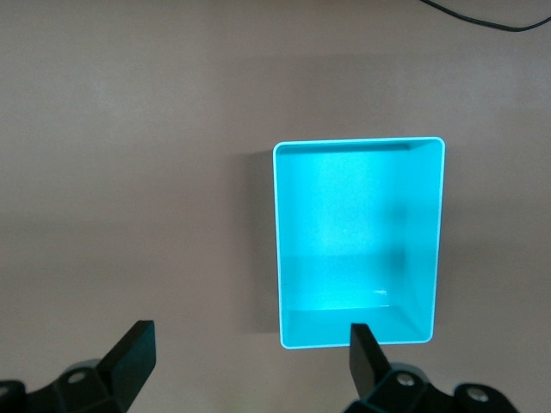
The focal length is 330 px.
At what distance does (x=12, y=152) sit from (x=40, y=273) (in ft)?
0.710

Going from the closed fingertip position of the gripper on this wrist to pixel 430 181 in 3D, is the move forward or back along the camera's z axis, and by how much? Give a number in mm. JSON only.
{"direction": "forward", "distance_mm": 343}

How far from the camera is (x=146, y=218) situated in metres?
0.583

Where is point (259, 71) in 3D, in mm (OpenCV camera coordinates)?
(-29, -221, 539)

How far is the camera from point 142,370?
136 millimetres

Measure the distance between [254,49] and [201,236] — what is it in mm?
325

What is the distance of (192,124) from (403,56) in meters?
0.363

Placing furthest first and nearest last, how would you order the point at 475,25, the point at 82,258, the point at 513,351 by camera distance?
the point at 513,351, the point at 82,258, the point at 475,25

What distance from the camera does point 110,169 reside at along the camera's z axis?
0.565 m

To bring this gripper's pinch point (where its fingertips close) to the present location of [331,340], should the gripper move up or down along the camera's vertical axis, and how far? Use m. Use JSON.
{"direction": "down", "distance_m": 0.154}

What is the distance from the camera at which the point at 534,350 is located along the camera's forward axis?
2.117ft

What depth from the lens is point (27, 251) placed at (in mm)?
590

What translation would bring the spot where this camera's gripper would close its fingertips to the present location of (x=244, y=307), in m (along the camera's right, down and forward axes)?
(-0.051, 0.125, 0.454)

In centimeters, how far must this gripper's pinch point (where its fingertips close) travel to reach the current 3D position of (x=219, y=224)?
43.4

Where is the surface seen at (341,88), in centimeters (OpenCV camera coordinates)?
(10.5, -19.7, 54.6)

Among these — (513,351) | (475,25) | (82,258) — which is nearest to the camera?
(475,25)

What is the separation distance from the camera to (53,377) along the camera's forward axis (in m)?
0.639

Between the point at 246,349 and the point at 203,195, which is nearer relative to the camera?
the point at 203,195

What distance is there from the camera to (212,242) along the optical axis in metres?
0.592

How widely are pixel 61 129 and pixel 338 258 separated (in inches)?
20.61

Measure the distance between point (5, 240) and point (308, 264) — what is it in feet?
1.775

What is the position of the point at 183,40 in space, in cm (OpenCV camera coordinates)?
(-15.0, -26.8, 52.8)

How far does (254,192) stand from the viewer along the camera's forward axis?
0.577 metres

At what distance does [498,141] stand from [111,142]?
65.8 centimetres

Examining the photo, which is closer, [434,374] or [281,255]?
[281,255]

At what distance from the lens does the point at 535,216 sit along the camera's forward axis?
1.947 feet

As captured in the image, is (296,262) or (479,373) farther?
(479,373)
